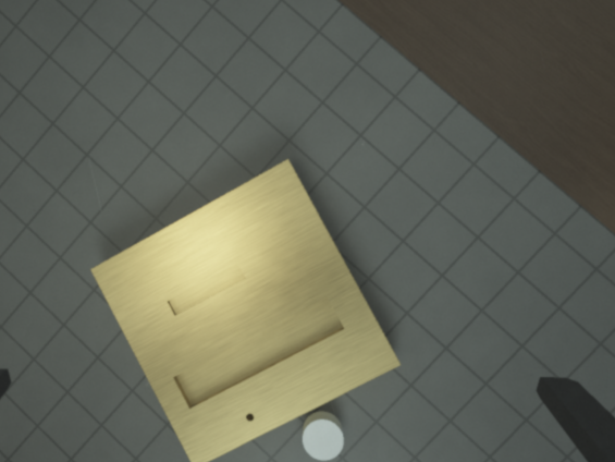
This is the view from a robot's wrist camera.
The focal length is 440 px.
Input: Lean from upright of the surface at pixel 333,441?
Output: 90°.
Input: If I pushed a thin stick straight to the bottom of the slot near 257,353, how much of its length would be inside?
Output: 0.2 in.
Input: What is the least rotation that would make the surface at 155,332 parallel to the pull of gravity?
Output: 90°.
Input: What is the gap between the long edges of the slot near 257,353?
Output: 0.9 in.
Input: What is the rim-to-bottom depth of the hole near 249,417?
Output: 0.3 in.
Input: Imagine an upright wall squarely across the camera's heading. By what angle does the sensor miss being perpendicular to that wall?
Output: 2°.
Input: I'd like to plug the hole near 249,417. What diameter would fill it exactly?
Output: 0.2 in.
